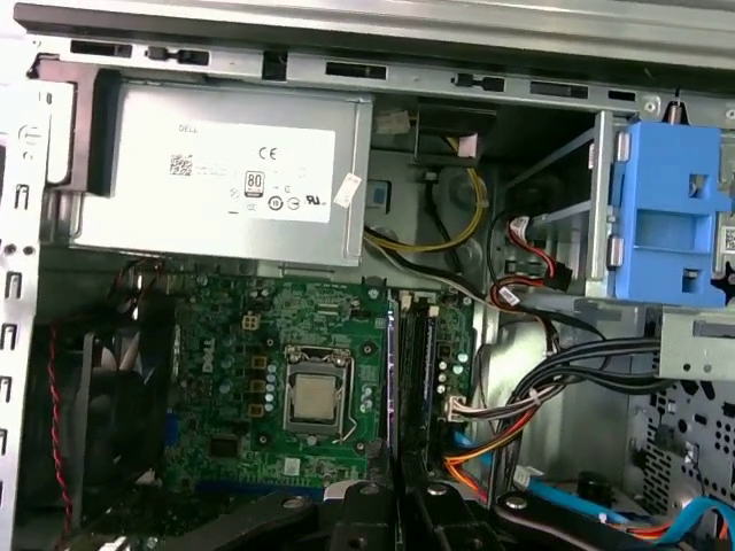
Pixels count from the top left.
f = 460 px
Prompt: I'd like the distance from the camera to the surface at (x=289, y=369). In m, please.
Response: 0.344 meters.

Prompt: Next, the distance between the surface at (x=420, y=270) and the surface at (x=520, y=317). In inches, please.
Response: My estimate is 3.6 inches.

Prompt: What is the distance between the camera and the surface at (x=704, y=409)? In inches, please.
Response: It's about 12.2 inches away.

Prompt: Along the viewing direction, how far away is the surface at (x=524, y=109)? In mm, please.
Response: That's 211 millimeters.

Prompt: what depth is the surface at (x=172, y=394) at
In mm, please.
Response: Somewhere near 345 millimeters.

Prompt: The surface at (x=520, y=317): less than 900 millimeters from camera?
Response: Yep.

